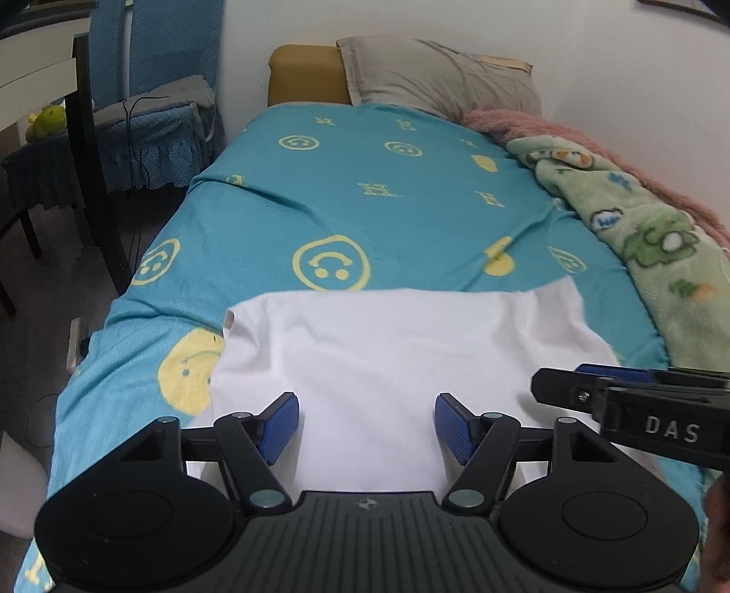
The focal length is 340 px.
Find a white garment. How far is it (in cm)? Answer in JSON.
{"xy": [366, 361], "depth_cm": 20.2}
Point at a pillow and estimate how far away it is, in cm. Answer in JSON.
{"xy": [434, 79], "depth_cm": 80.9}
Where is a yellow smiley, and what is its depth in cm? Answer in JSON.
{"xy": [346, 266], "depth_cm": 32.0}
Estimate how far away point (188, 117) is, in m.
0.684
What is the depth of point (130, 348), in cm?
21.8
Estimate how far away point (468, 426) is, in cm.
10.7
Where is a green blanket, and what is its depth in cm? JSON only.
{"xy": [604, 192], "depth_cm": 54.1}
